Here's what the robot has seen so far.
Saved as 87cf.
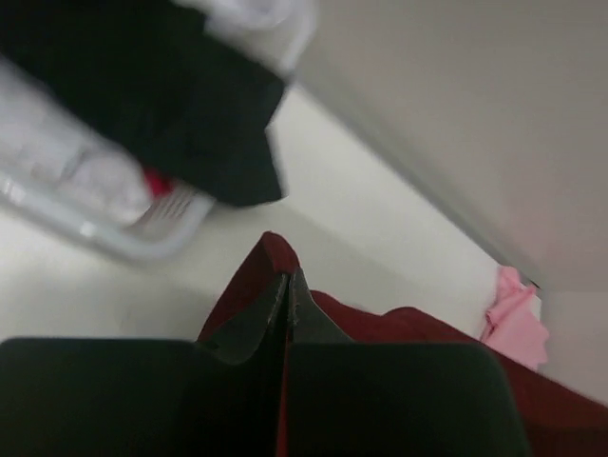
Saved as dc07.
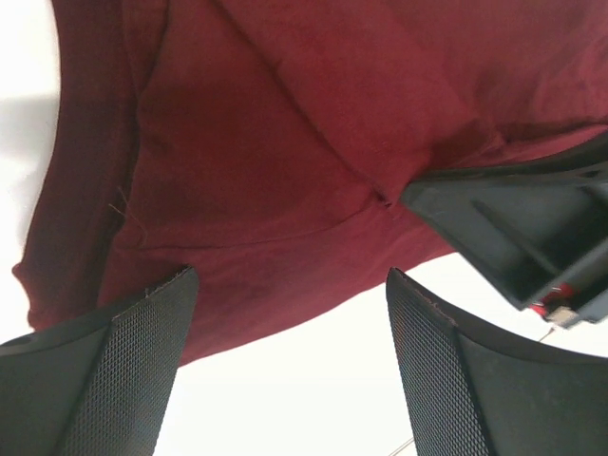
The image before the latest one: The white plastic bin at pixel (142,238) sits 371 mm from the camera.
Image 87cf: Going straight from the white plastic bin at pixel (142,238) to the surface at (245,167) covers 130 mm.
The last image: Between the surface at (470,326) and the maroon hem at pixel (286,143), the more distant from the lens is the maroon hem at pixel (286,143).
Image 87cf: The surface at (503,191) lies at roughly 637 mm from the camera.
